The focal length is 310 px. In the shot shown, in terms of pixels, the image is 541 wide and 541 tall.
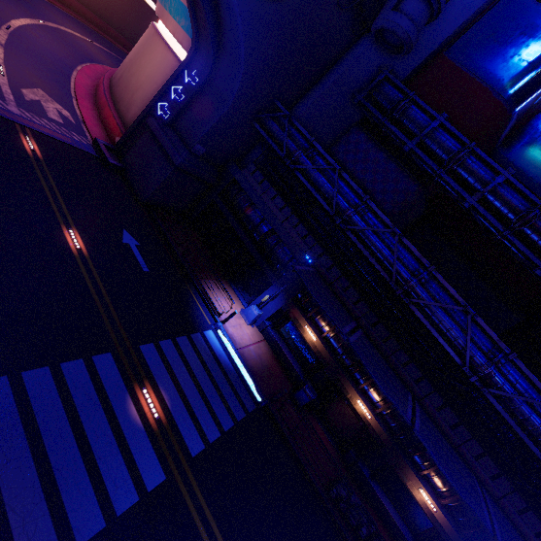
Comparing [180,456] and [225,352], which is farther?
[225,352]

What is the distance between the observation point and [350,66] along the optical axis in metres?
20.0

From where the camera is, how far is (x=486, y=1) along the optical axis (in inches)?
752

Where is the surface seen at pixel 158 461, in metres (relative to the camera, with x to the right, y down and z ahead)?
(-3.58, 6.09, 10.26)

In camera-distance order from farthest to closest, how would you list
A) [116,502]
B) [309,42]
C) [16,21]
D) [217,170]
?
[16,21] → [217,170] → [309,42] → [116,502]

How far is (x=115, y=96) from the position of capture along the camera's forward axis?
24594 millimetres

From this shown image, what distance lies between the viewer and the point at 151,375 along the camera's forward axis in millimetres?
12149

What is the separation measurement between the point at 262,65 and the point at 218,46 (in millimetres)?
2945

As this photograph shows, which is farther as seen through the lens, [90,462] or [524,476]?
[524,476]

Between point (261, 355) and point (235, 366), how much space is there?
2.73 meters

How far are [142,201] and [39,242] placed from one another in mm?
8798

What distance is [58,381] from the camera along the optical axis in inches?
371

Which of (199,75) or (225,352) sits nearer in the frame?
(225,352)

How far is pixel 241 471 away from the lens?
1259cm

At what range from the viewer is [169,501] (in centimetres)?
975

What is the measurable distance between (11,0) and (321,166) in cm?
3215

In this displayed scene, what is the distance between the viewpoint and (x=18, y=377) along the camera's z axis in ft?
28.5

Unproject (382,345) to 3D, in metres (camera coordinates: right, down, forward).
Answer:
(6.27, 4.15, 17.77)

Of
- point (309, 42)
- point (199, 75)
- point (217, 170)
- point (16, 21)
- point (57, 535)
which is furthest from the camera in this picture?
point (16, 21)

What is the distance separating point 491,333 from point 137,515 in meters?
15.5

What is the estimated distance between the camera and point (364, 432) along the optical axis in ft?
60.5

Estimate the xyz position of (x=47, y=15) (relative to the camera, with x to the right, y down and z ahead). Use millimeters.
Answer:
(-23239, -26599, 30722)

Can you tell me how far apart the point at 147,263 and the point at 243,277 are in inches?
295
